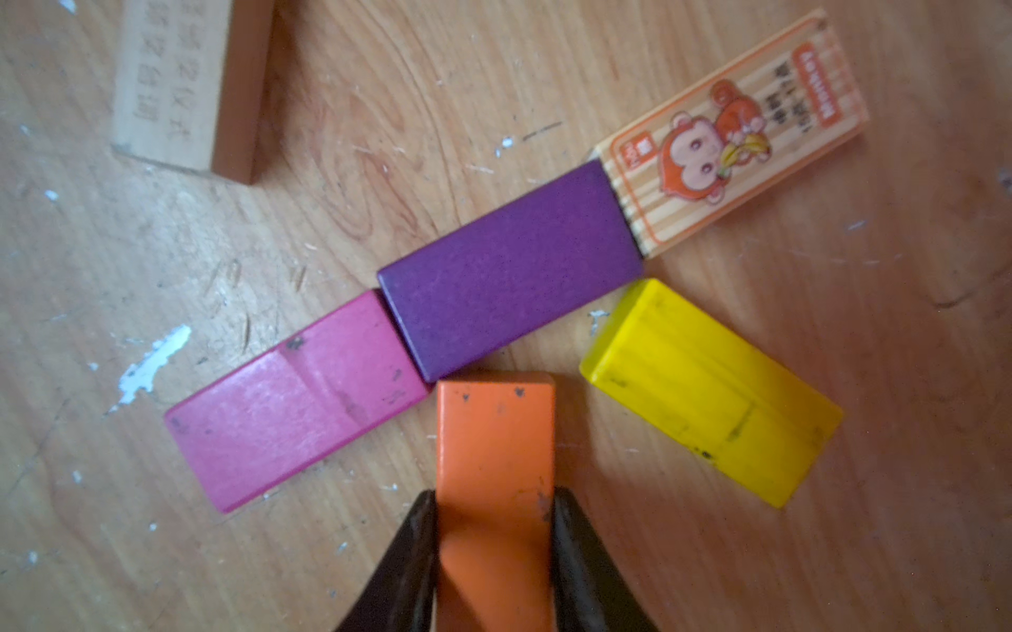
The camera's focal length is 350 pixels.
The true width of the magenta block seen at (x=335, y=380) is 1.1 in.
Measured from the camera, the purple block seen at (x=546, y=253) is 3.4 in away.
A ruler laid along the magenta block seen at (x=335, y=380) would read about 2.4 in.
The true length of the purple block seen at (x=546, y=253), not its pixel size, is 2.4 in.
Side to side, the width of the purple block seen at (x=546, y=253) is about 1.1 in.
